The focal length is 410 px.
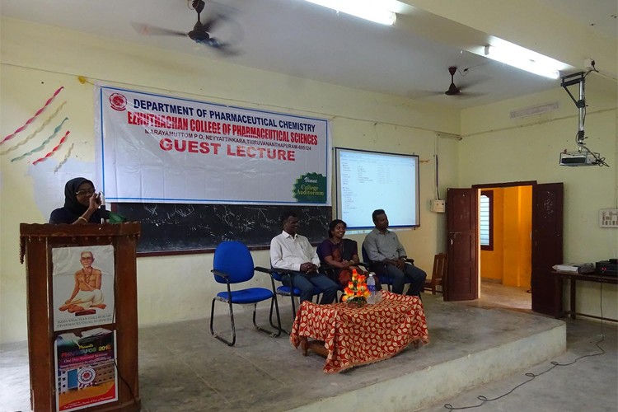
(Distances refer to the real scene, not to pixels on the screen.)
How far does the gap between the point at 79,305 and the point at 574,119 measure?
5.99m

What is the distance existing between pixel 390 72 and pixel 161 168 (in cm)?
288

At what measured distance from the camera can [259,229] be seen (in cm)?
481

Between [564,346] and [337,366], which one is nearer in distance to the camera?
[337,366]

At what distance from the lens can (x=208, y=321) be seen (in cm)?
426

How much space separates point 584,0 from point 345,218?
132 inches

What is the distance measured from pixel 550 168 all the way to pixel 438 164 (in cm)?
154

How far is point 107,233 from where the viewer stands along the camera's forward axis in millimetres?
2186

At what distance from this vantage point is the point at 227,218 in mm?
4590

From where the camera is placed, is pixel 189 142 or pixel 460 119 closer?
pixel 189 142

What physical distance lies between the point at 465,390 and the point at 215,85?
3796mm

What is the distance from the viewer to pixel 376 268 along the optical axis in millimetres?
4664

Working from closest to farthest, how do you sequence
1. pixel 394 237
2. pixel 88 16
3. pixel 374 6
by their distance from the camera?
pixel 374 6 < pixel 88 16 < pixel 394 237

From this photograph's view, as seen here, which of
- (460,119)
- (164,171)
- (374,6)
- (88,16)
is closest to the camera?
(374,6)

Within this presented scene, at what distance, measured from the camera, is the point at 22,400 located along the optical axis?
2438mm

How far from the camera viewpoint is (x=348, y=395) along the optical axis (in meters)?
2.52

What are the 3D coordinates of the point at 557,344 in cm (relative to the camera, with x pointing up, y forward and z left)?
(-133, 397, -239)

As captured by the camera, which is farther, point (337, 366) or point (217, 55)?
point (217, 55)

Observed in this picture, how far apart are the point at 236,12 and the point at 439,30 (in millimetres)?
1680

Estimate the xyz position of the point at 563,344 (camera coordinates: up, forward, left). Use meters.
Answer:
(-1.36, 4.04, -2.49)

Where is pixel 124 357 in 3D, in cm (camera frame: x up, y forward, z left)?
(-82, 224, 100)

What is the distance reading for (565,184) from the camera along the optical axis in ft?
18.1

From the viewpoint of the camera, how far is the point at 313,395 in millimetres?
2459
